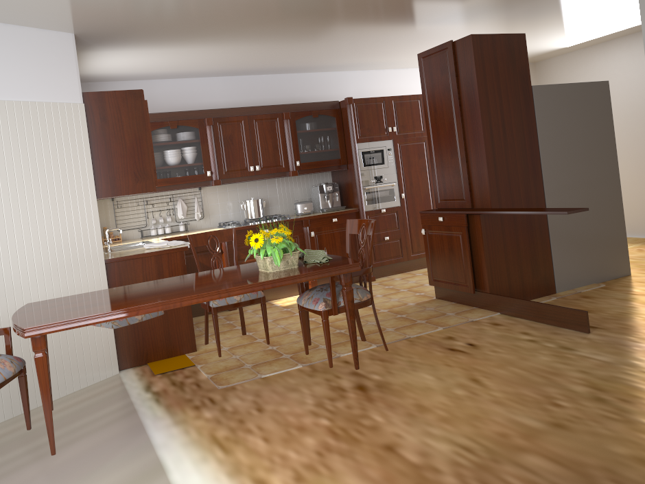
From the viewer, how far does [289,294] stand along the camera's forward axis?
21.1ft

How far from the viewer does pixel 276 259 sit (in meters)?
3.10

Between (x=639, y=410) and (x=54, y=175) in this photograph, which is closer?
(x=639, y=410)

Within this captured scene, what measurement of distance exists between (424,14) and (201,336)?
328 cm

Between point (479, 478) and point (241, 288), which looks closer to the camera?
point (479, 478)

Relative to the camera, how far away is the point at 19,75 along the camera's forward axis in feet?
12.7

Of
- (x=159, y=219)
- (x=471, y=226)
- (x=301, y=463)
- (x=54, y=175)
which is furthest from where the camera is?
(x=159, y=219)

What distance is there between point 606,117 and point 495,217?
155 centimetres

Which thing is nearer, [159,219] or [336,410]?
[336,410]

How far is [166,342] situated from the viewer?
4.65 meters

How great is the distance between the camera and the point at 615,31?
22.2 feet

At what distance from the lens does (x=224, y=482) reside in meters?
2.65

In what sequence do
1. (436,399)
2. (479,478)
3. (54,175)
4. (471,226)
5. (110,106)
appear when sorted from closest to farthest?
(479,478) → (436,399) → (54,175) → (110,106) → (471,226)

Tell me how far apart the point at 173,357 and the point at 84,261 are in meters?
1.01

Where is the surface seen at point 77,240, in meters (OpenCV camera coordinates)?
(-1.69, -0.01, 4.20)

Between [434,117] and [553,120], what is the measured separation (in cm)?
100

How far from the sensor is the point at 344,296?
10.4ft

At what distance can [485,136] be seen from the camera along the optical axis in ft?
15.6

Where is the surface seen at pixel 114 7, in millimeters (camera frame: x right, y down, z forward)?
(-1320, -1483, 3723)

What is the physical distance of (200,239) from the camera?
162 inches

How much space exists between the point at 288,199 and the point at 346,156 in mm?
835

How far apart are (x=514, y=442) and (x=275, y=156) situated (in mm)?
4309

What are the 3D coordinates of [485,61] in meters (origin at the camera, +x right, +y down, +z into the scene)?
(1.30, -1.44, 4.74)
